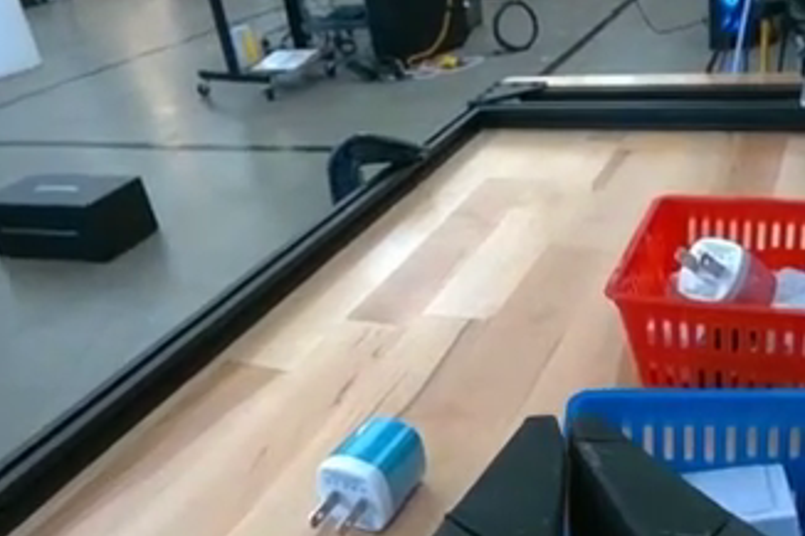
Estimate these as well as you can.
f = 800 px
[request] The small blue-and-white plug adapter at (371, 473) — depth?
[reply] 12.0 in.
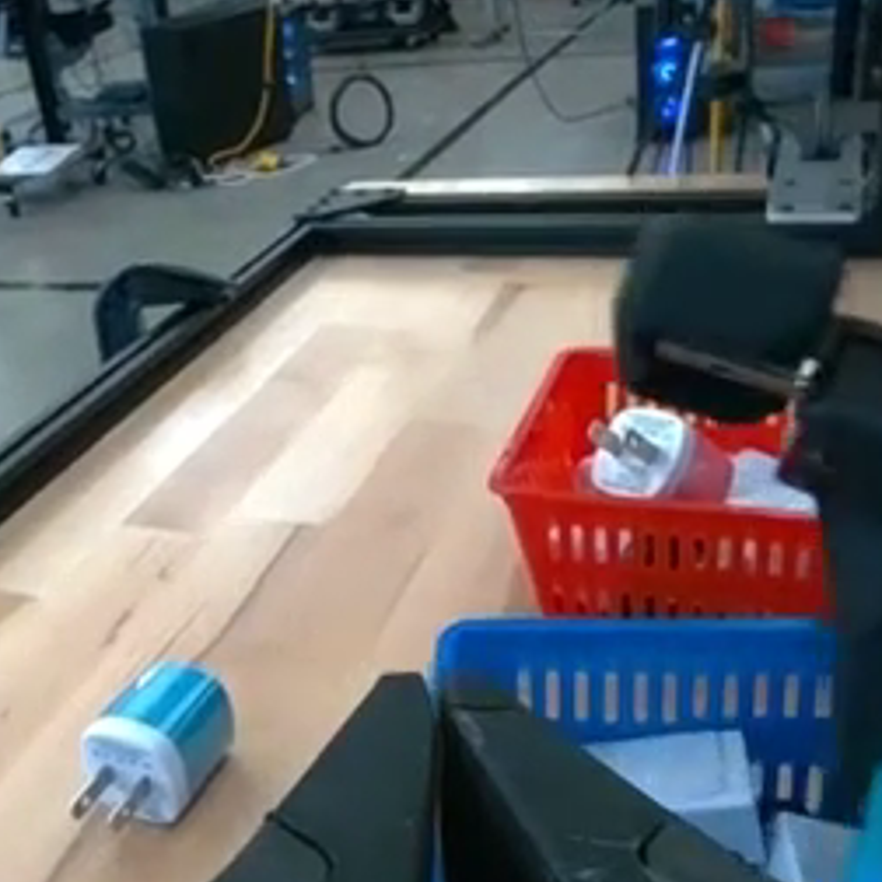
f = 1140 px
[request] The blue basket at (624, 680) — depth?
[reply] 10.8 in.
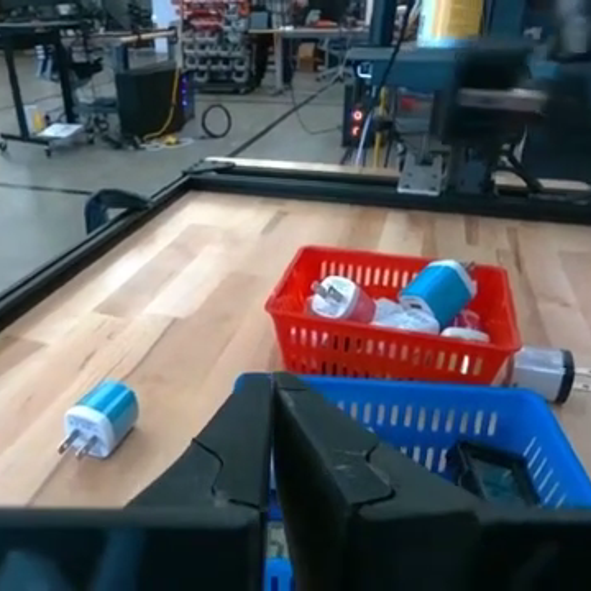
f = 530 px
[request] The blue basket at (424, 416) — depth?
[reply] 10.8 in.
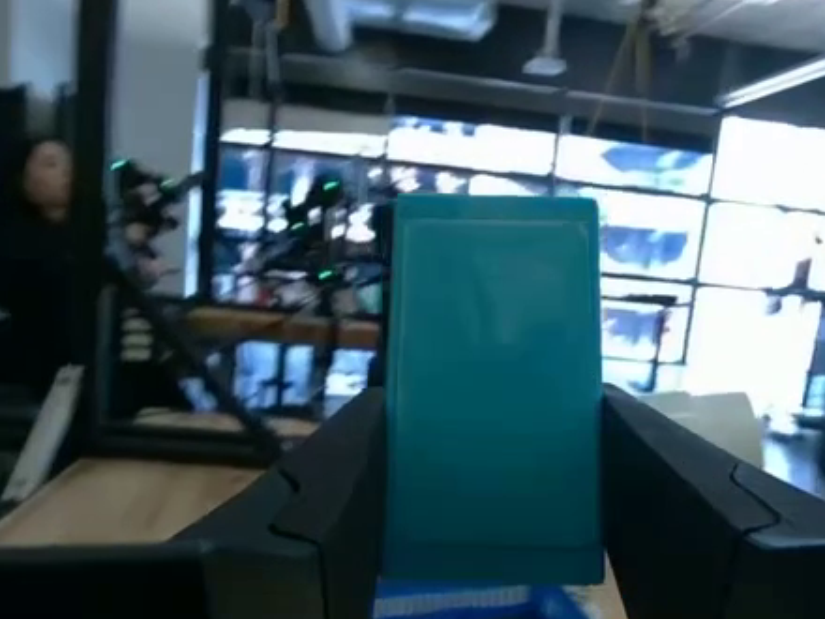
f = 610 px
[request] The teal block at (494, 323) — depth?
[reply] 3.9 in.
